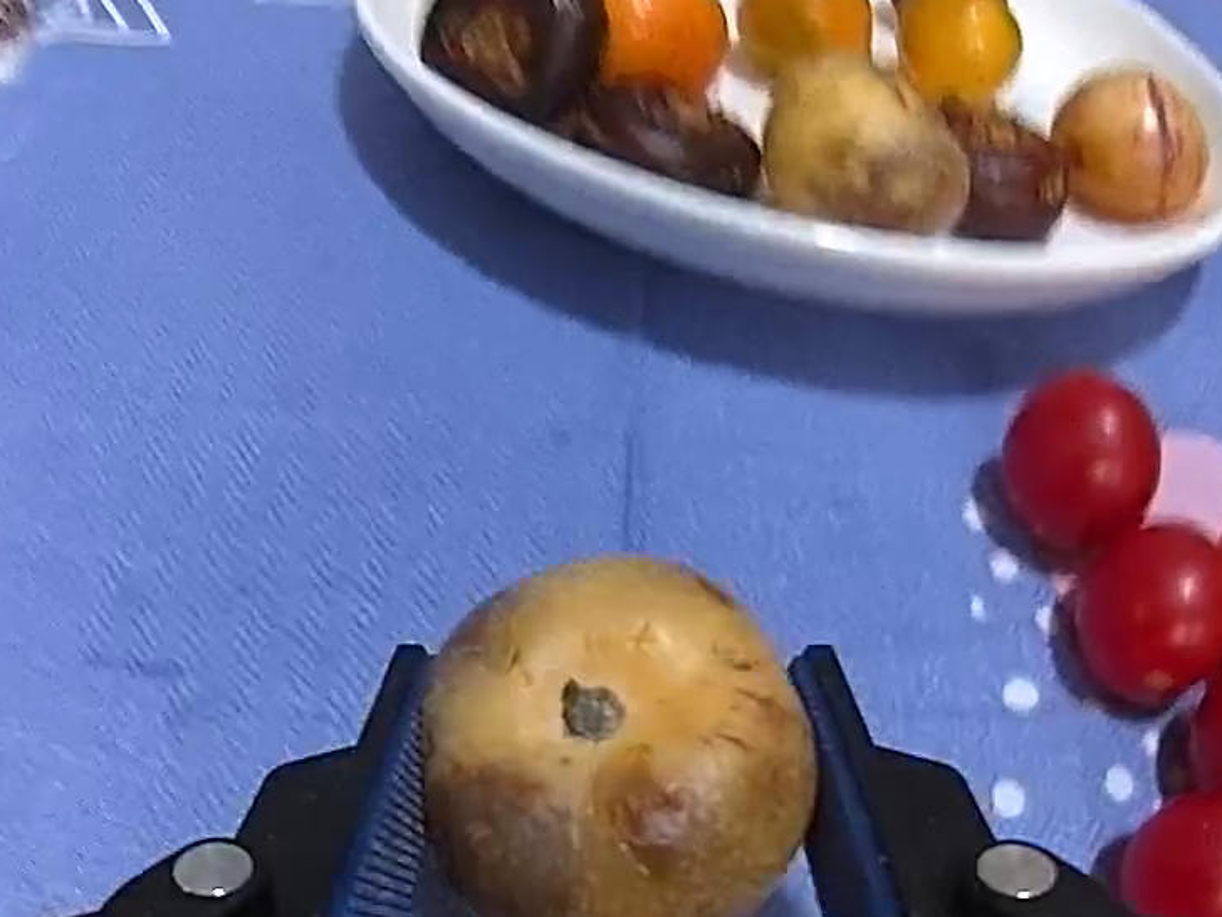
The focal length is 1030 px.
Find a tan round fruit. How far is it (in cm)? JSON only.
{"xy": [611, 721], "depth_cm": 9.4}
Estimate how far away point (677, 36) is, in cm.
22.7
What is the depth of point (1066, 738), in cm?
15.6
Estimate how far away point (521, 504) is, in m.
0.178
